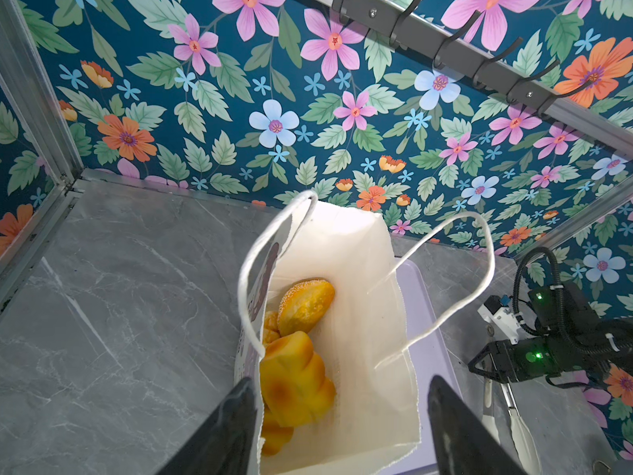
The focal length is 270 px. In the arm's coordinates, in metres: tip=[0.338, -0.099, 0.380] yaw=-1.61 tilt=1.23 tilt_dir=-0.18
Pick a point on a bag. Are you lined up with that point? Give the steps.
Bag: pixel (334, 243)
Where the gripper would land if lowered straight down: (237, 469)
Offset right in the picture ≈ 0.045 m
Offset up in the picture ≈ 0.189 m
Picture right, in the arm's axes = (cos(yaw), sin(yaw)) = (cos(-1.61), sin(-1.61)) = (-0.039, -0.999)
Picture up, in the arm's axes = (-sin(yaw), cos(yaw)) = (0.999, -0.039)
Move = offset right × picture right + offset up × picture up = 0.045 × (-0.039, -0.999) + 0.189 × (0.999, -0.039) = (0.187, -0.052) m
Goal = tip + move = (0.338, -0.099) + (0.187, -0.052) = (0.525, -0.151) m
Distance to move = √(0.187² + (-0.052)²) = 0.194 m
Lined up (within 0.02 m)? 0.194 ≥ 0.02, so no
